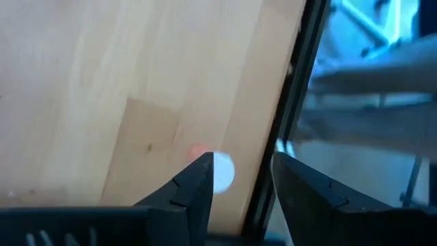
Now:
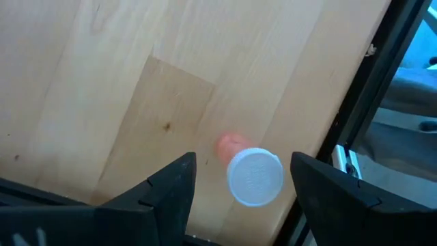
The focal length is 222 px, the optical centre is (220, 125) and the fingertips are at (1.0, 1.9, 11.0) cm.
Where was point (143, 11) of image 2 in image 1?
[119, 65]
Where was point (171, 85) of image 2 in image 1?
[147, 117]
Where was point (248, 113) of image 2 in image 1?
[208, 128]
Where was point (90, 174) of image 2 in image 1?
[92, 195]
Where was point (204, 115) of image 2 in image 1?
[176, 135]
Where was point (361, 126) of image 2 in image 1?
[292, 123]
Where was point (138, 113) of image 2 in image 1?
[126, 141]
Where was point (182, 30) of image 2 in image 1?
[150, 75]
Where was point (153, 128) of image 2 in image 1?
[139, 150]
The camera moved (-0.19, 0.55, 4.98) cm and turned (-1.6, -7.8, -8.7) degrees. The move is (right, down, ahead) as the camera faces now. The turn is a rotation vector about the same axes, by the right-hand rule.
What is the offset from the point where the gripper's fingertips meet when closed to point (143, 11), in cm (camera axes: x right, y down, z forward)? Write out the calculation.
Same point in image 1: (119, 65)
Lens distortion: small
Without the rotation = (119, 65) rotated by (1.6, 7.8, 8.7) degrees = (163, 49)
Parallax in y = 49 - 11 = 38 px
Pixels from centre = 49 - 125 = -76 px
Depth = (focal length * move down - pixels from centre * move ahead) / parallax = (222 * 0.55 - (-76) * 4.98) / 38 = (122.1 - (-378.48)) / 38 = 500.58 / 38 = 13.2 cm
Right of the camera = (x - centre x) * depth / focal length = (143 - 220) * 13.2 / 222 = -4.6 cm
Down from the camera = (y - centre y) * depth / focal length = (11 - 125) * 13.2 / 222 = -6.8 cm
Offset = (right, down, depth) - fingertips = (-4.6, -6.8, 13.2) - (1.0, 1.9, 11.0) = (-5.6, -8.7, 2.2) cm
Between the fingers? no
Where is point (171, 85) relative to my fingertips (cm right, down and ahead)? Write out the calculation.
Same point in image 1: (147, 117)
Lens distortion: small
Without the rotation = (147, 117) rotated by (1.6, 7.8, 8.7) degrees = (181, 103)
Parallax in y = 103 - 85 = 18 px
Pixels from centre = 103 - 125 = -22 px
Depth = (focal length * move down - pixels from centre * move ahead) / parallax = (222 * 0.55 - (-22) * 4.98) / 18 = (122.1 - (-109.56)) / 18 = 231.66 / 18 = 12.9 cm
Right of the camera = (x - centre x) * depth / focal length = (171 - 220) * 12.9 / 222 = -2.8 cm
Down from the camera = (y - centre y) * depth / focal length = (85 - 125) * 12.9 / 222 = -2.3 cm
Offset = (right, down, depth) - fingertips = (-2.8, -2.3, 12.9) - (1.0, 1.9, 11.0) = (-3.8, -4.2, 1.9) cm
Between the fingers? no
